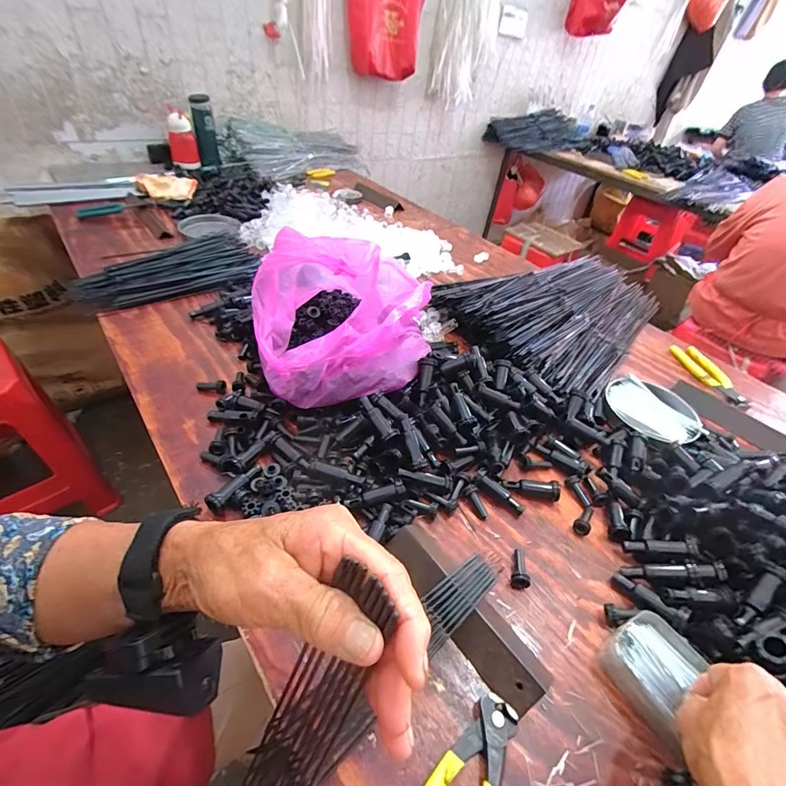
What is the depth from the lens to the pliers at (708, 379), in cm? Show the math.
Opposite edges: (672, 345), (747, 407)
Physical span across the line of sight: about 17.3 cm
Apparent span = sqrt((747 - 672)^2 + (407 - 345)^2) = 97 px
Focal length: about 400 px
Distance from the camera = focal length * physical span / apparent span = 400 * 17.3 / 97 = 71.3 cm
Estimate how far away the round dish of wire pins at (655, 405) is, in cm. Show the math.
Opposite edges: (610, 382), (698, 439)
Physical span across the line of sight: about 15.6 cm
Apparent span = sqrt((698 - 610)^2 + (439 - 382)^2) = 105 px
Distance from the camera = focal length * physical span / apparent span = 400 * 15.6 / 105 = 59.4 cm
